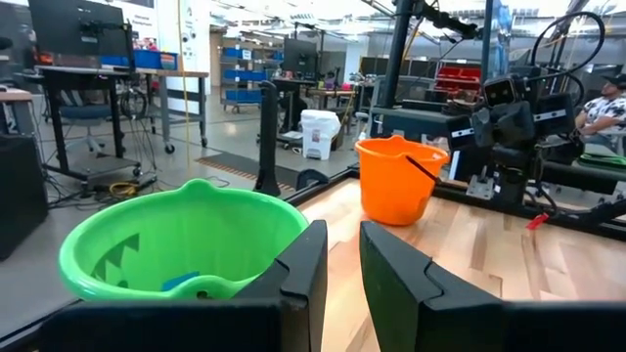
In image space from the wrist cam, does the gripper go up or down toward the green bucket near column 186, row 244?
down
Say whether the green bucket near column 186, row 244 is left of the gripper.
yes
How far in the gripper's pointing direction does the green bucket near column 186, row 244 lie beyond the fingertips? Report lengths in mm. Roughly is fine. Write numbers in words.
one hundred fifty-four millimetres
